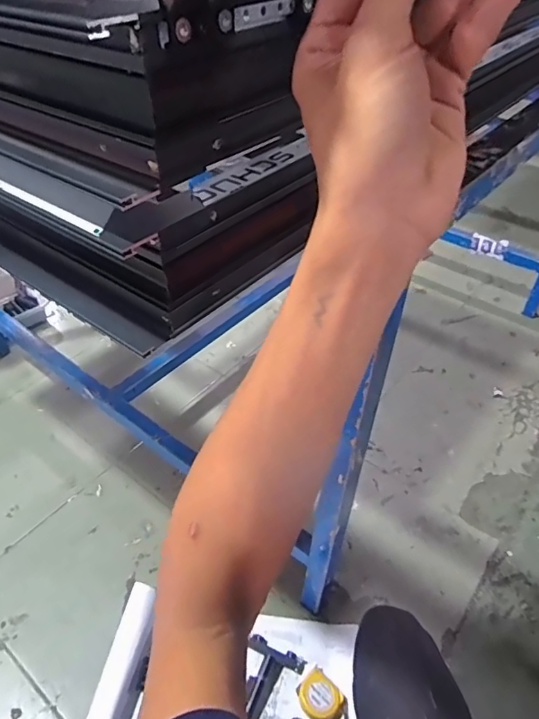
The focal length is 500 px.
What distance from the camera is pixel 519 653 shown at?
0.888m

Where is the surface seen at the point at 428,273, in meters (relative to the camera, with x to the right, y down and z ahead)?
(0.571, -0.310, 1.856)

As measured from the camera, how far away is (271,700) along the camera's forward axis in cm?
82.2

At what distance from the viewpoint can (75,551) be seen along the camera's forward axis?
1.030 m

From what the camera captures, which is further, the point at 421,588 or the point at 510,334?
the point at 510,334

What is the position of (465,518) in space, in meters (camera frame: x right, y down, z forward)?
(0.420, 0.342, 1.098)

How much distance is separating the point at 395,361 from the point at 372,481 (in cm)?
44.5

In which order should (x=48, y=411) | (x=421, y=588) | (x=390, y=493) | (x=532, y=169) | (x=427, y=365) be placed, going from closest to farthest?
1. (x=421, y=588)
2. (x=390, y=493)
3. (x=48, y=411)
4. (x=427, y=365)
5. (x=532, y=169)

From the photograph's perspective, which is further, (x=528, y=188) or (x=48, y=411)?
(x=528, y=188)

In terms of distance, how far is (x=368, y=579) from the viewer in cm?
98.6

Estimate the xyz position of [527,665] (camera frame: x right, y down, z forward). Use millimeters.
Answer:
(439, 523, 874)

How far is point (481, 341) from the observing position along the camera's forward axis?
5.101 feet

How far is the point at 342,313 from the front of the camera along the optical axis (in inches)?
8.93

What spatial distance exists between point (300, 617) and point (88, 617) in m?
0.401

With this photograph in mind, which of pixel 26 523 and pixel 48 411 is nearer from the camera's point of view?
pixel 26 523

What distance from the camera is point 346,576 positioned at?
3.237 ft

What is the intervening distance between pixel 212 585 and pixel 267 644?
73.1 centimetres

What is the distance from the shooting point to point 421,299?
5.531 feet

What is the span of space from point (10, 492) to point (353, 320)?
114.1 centimetres

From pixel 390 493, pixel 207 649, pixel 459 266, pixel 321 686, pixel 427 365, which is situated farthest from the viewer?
pixel 459 266

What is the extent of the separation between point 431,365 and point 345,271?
1338 mm

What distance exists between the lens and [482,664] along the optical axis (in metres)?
0.872

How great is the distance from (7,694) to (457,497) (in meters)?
0.954
